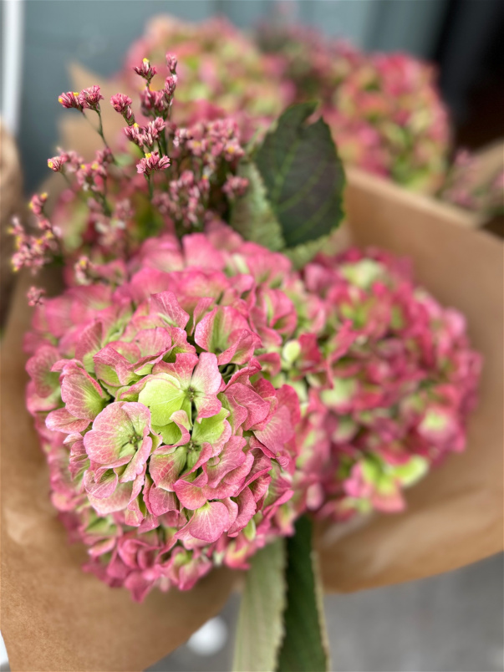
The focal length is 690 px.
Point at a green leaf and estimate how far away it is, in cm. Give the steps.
Pixel: (302, 176)
Opposite edges: (292, 106), (309, 240)
Apparent size = √((309 − 292)² + (240 − 106)²) = 135 px
True size ≈ 7.9 cm
Depth = focal length × true size ÷ apparent size = 690 × 7.9 ÷ 135 = 40.4 cm
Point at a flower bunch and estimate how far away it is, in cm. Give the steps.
Pixel: (169, 411)
Opposite edges: (159, 584), (176, 241)
Apparent size = √((176 − 159)² + (584 − 241)²) = 343 px
True size ≈ 15.6 cm
Depth = focal length × true size ÷ apparent size = 690 × 15.6 ÷ 343 = 31.4 cm
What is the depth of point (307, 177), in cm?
40.3
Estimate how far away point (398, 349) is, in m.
0.41
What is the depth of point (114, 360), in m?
0.30
